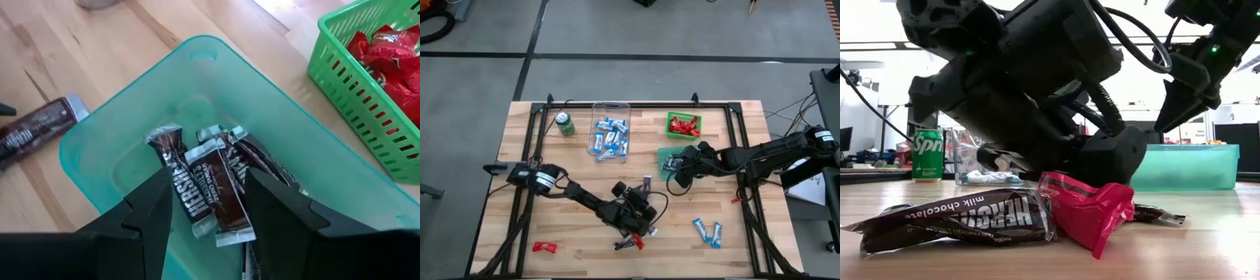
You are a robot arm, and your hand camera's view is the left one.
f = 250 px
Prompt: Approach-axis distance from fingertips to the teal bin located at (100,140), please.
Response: 6 centimeters.

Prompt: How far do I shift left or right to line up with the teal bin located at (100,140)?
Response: Left 7 centimeters.

